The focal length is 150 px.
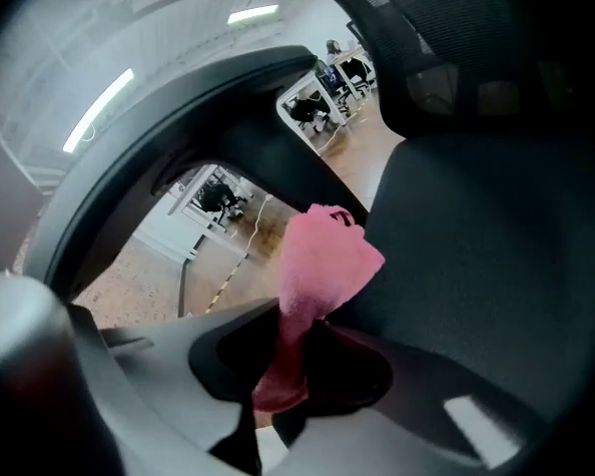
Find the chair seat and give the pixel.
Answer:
(494, 266)

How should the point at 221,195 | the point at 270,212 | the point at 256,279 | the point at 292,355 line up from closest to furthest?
1. the point at 292,355
2. the point at 256,279
3. the point at 270,212
4. the point at 221,195

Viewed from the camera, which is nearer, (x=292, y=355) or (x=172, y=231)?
(x=292, y=355)

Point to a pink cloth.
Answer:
(318,262)

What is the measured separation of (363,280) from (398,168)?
141 millimetres

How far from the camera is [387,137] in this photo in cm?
98.9

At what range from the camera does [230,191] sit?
1.931 m

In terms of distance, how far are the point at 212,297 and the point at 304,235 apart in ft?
5.051

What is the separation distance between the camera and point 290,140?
9.5 cm

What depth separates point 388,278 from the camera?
4.13 inches

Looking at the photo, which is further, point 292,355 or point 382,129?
point 382,129

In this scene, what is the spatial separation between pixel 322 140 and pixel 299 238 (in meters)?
2.021

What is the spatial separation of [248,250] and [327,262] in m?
1.287

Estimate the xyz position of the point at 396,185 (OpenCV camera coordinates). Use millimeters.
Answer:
(108, -56, 143)

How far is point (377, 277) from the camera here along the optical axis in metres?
0.108

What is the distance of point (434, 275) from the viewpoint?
0.085 meters

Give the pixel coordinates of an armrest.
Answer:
(173, 125)

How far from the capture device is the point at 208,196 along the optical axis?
5.905ft

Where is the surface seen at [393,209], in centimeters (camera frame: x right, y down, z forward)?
(9.3, -2.6, 13.1)

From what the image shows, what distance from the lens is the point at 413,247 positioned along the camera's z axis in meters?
0.104
